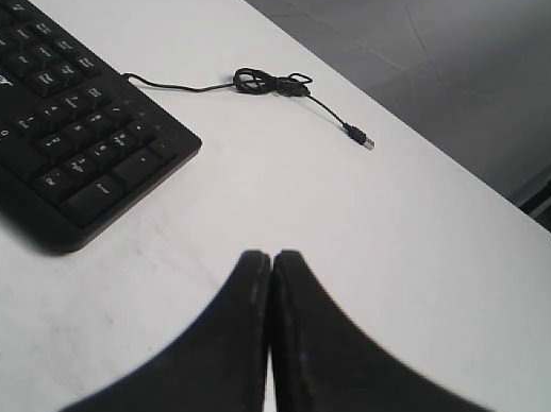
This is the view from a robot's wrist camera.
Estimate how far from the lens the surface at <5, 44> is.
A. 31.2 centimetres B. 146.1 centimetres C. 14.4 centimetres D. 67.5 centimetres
A.
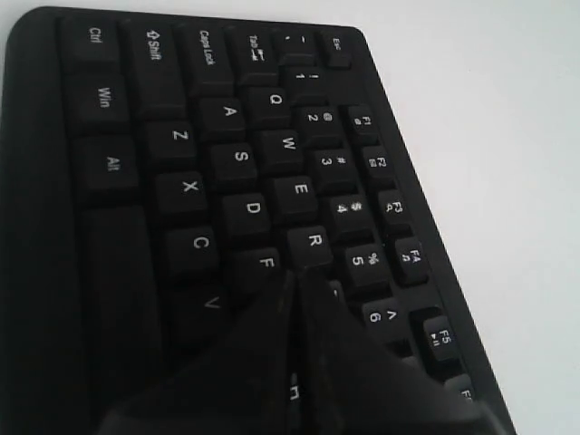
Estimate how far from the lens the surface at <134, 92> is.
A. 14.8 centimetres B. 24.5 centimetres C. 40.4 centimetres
A.
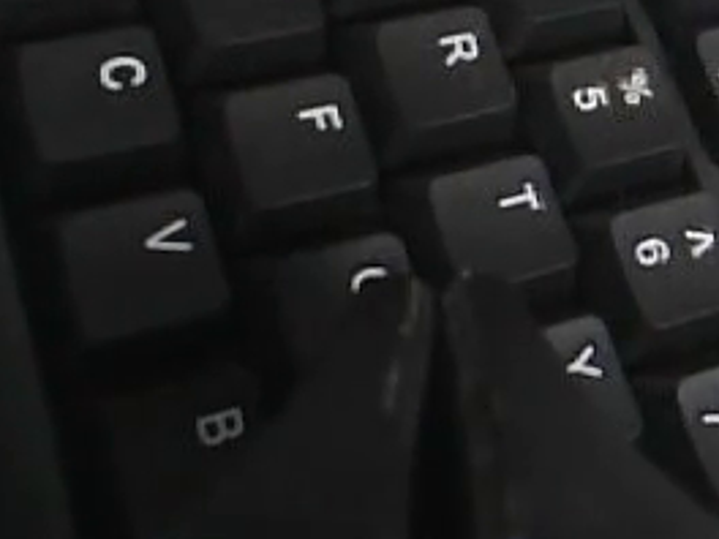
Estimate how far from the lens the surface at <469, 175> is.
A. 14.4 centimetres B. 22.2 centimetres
A.
